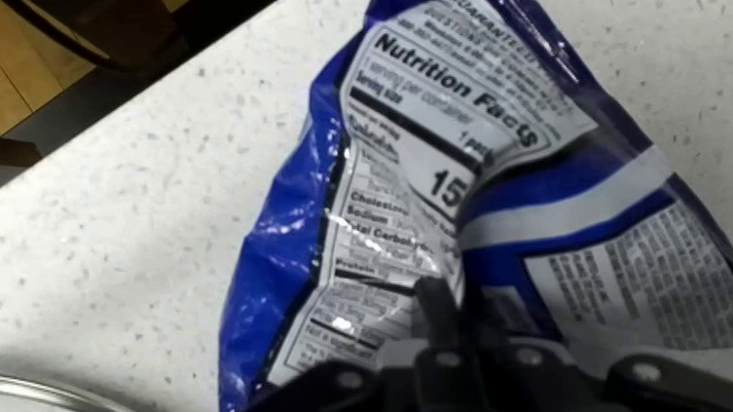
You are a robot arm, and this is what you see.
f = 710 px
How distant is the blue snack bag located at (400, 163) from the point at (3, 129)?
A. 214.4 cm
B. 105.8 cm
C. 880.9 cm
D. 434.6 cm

B

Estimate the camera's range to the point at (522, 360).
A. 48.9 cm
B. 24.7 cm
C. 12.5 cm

C

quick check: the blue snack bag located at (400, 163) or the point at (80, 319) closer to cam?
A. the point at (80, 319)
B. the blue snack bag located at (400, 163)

B

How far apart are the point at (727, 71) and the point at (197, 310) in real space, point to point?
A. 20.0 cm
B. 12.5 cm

A

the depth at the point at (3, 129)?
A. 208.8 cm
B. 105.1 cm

B

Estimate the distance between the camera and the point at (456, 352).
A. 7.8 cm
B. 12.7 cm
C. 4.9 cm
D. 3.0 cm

B

